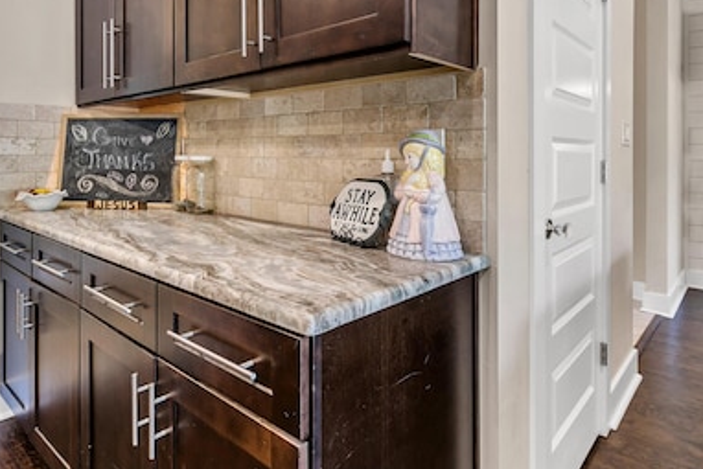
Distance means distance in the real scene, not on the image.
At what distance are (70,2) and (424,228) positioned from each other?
2062 mm

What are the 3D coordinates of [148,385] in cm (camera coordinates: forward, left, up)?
(118, 45, -33)

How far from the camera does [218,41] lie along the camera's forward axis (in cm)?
157

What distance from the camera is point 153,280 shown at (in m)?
1.17

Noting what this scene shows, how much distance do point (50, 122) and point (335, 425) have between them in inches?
83.2

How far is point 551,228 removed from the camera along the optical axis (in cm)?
160

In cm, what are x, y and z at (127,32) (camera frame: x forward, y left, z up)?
(200, 85, 76)

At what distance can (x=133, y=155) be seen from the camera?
2440 millimetres

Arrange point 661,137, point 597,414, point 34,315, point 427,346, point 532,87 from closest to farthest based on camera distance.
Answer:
1. point 427,346
2. point 532,87
3. point 34,315
4. point 597,414
5. point 661,137

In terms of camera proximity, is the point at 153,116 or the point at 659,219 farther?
the point at 659,219

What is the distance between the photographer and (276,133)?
1.92 metres

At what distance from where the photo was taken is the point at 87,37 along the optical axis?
2.28 metres

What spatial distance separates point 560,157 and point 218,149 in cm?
129

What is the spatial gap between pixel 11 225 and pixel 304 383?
175 cm

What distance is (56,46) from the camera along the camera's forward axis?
7.61 feet

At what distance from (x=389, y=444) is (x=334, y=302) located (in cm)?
32

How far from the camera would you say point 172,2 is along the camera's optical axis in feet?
5.73

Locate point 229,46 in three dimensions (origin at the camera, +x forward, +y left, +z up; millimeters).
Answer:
(1535, 352, 534)

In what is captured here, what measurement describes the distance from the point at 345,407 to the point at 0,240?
1949mm

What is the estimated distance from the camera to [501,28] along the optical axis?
51.0 inches

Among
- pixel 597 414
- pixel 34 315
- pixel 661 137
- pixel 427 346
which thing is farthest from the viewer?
pixel 661 137

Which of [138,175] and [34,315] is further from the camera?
[138,175]

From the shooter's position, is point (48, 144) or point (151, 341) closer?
point (151, 341)
